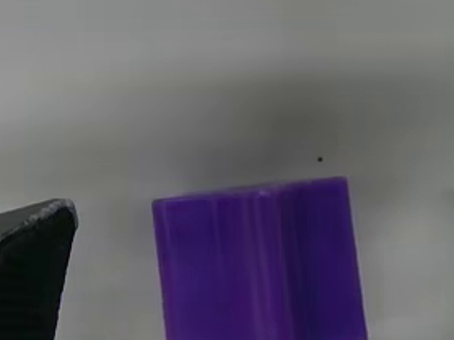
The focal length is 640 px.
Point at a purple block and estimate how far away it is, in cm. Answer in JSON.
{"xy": [259, 269], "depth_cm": 9.6}
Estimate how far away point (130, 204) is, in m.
0.117
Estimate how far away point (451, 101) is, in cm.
12.6
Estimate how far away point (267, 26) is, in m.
0.123
